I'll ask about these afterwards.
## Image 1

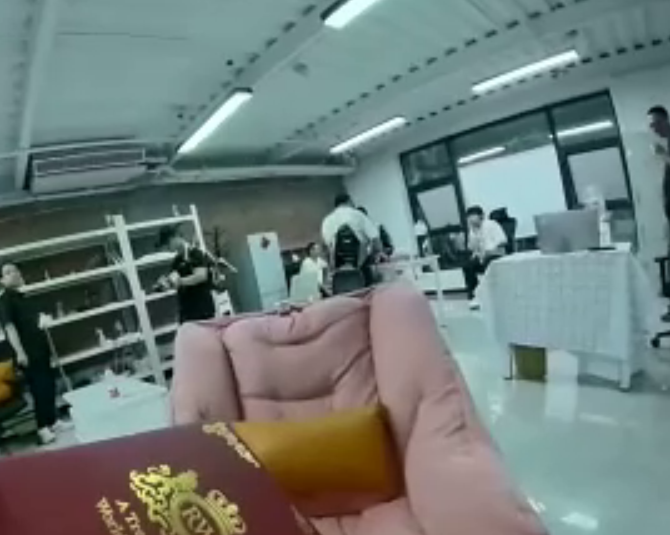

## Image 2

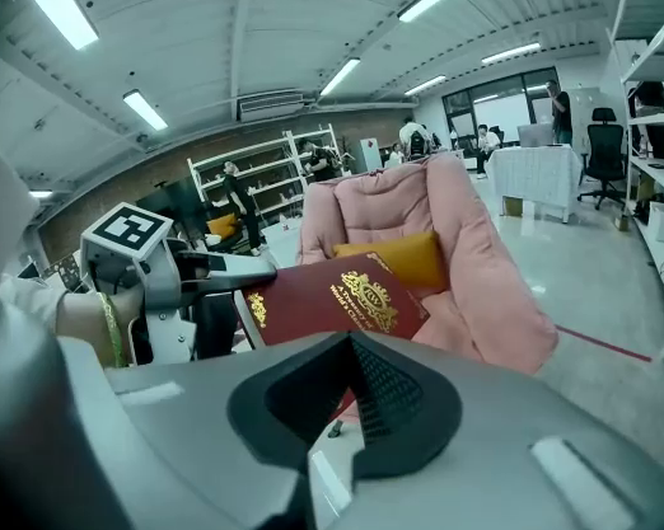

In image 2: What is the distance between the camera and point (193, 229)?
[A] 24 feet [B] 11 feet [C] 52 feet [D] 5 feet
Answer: B
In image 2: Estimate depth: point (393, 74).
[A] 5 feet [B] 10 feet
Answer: B
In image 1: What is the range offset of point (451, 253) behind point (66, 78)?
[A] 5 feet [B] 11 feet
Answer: B
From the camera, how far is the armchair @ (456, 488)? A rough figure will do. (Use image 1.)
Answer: 2 feet
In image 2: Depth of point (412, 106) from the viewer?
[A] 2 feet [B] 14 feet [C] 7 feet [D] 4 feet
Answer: B
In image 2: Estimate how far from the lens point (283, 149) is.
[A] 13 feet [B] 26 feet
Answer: A
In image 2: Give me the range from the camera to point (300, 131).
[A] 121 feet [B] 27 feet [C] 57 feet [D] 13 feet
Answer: D
